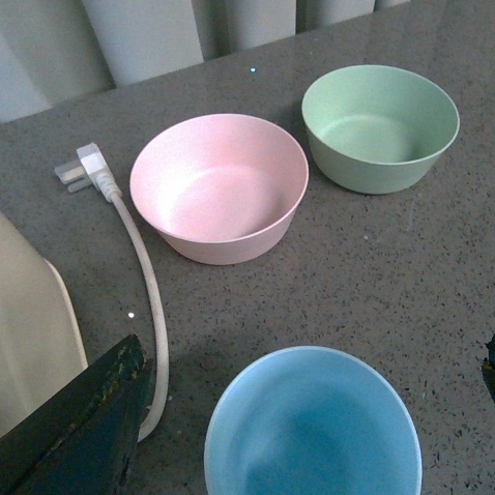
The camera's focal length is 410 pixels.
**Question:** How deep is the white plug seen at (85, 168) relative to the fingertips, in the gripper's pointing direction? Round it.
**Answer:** The along-axis distance from the fingertips to the white plug seen at (85, 168) works out to 22 cm.

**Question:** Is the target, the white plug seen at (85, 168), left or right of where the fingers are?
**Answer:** The white plug seen at (85, 168) is positioned to the gripper's left.

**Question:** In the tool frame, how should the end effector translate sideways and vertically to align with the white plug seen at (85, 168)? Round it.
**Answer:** In the gripper frame, pointing the fingers straight at the white plug seen at (85, 168) calls for a shift of 15 cm left and 3 cm down.

